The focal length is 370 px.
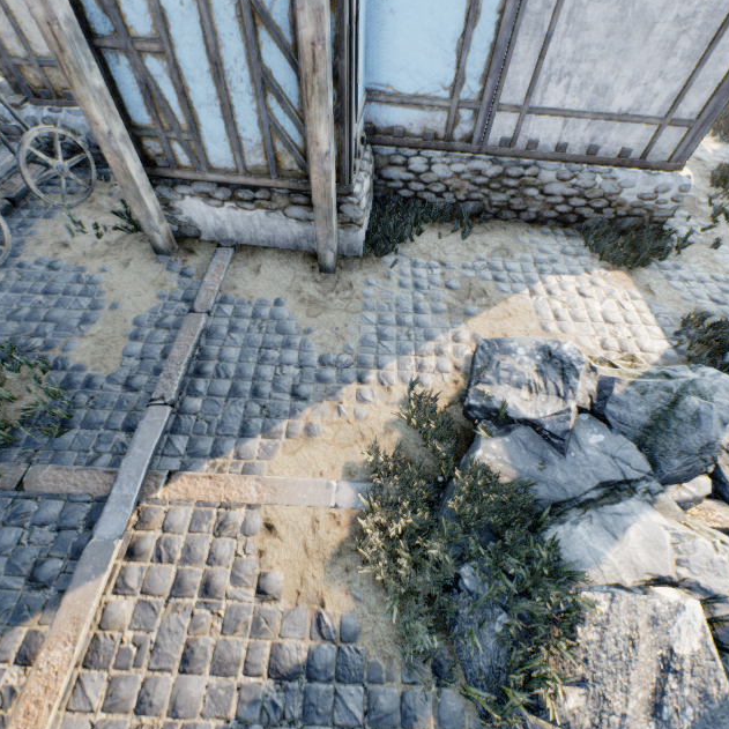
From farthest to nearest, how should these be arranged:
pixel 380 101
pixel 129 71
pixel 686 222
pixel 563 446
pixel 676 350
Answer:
pixel 686 222, pixel 380 101, pixel 676 350, pixel 129 71, pixel 563 446

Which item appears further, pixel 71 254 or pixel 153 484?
pixel 71 254

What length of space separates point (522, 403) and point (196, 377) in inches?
148

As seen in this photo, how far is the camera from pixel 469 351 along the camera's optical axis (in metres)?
4.86

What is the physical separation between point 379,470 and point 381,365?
1.39 metres

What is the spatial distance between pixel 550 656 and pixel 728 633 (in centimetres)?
150

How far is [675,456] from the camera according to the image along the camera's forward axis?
376cm

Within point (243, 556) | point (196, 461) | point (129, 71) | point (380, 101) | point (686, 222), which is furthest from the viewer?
point (686, 222)

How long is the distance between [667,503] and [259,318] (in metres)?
5.05

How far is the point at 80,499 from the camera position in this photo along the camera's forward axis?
3630 millimetres

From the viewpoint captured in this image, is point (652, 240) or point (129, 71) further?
point (652, 240)

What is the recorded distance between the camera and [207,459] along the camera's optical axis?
12.8ft

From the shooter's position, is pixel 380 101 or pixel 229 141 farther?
pixel 380 101

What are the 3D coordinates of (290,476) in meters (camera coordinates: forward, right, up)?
(3.83, -0.77, -1.16)

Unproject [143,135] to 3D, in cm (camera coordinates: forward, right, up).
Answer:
(483, -290, 300)

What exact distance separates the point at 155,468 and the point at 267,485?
3.93 feet

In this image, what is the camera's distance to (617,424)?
12.6ft

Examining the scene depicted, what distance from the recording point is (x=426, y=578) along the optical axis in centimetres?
313

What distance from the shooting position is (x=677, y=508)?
361 cm

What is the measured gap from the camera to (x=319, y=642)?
9.98 ft

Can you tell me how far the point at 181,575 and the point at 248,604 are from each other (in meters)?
0.67

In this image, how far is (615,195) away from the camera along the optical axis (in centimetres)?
602

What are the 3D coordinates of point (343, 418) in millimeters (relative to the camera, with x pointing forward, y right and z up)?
(4234, -241, -621)
